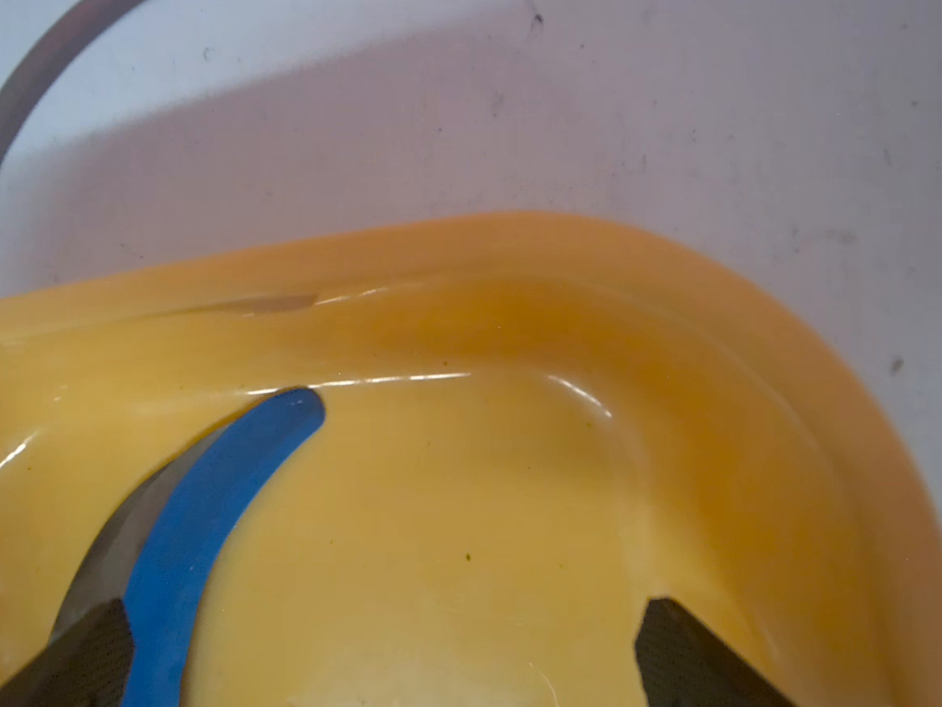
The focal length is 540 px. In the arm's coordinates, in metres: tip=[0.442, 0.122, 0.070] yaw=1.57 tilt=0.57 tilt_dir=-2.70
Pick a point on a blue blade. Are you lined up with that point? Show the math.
Blue blade: at (194, 535)
Spot straight below the gripper: (445, 534)
Offset right in the image ≈ -0.072 m
Offset up in the image ≈ -0.004 m
Image right, in the arm's axes = (cos(yaw), sin(yaw)) = (cos(1.57), sin(1.57)) = (0.001, 1.000)
Image up, in the arm's axes = (-sin(yaw), cos(yaw)) = (-1.000, 0.001)
Move = offset right · image right + offset up · image up = -0.072 · (0.001, 1.000) + (-0.004) · (-1.000, 0.001) = (0.004, -0.072) m
New position = tip + move = (0.442, 0.122) + (0.004, -0.072) = (0.446, 0.050) m
Distance to move = √(0.004² + (-0.072)²) = 0.072 m
Lined up (within 0.02 m)? 0.072 ≥ 0.02, so no
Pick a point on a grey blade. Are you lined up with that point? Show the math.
Grey blade: at (20, 118)
Spot straight below the gripper: (445, 534)
Offset right in the image ≈ -0.153 m
Offset up in the image ≈ 0.123 m
Image right, in the arm's axes = (cos(yaw), sin(yaw)) = (cos(1.57), sin(1.57)) = (0.001, 1.000)
Image up, in the arm's axes = (-sin(yaw), cos(yaw)) = (-1.000, 0.001)
Move = offset right · image right + offset up · image up = -0.153 · (0.001, 1.000) + 0.123 · (-1.000, 0.001) = (-0.123, -0.153) m
New position = tip + move = (0.442, 0.122) + (-0.123, -0.153) = (0.319, -0.031) m
Distance to move = √((-0.123)² + (-0.153)²) = 0.196 m
Lined up (within 0.02 m)? 0.196 ≥ 0.02, so no
